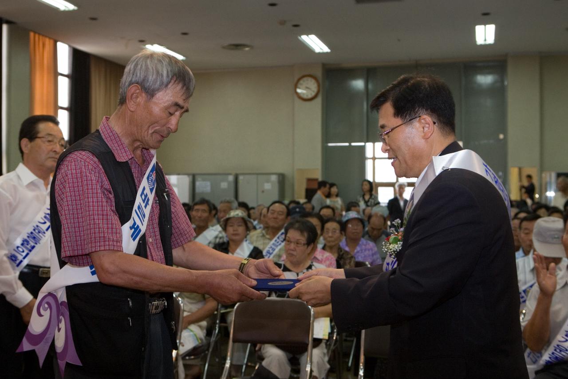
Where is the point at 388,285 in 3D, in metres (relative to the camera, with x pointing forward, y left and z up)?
(1.72, -0.33, -0.30)

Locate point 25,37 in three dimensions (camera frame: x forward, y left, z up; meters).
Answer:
(11.02, 5.27, 3.08)

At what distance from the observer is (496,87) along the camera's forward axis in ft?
45.0

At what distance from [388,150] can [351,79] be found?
12.8 metres

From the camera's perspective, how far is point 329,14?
392 inches

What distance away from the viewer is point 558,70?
1329cm

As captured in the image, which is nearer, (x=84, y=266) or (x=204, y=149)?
(x=84, y=266)

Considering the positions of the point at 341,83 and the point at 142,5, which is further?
the point at 341,83

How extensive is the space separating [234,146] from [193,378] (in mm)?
11293

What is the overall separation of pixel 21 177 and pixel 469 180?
2.46 meters

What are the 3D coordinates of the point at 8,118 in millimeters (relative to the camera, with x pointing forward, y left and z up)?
(10656, 5429, 1398)

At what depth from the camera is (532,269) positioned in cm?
414

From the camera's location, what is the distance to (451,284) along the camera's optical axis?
1.63 m

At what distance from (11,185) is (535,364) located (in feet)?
10.1

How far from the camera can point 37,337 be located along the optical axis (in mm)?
1989

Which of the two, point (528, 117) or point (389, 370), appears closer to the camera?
point (389, 370)

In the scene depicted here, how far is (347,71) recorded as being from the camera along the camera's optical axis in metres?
14.4

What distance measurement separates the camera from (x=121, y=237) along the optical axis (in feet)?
5.72

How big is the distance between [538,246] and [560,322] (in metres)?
1.06

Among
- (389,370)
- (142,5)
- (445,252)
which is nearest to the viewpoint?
(445,252)

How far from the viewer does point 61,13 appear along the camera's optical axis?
388 inches

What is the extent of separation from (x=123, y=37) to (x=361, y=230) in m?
7.79

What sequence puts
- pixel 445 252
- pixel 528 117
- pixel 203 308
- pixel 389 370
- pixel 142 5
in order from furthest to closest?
pixel 528 117
pixel 142 5
pixel 203 308
pixel 389 370
pixel 445 252
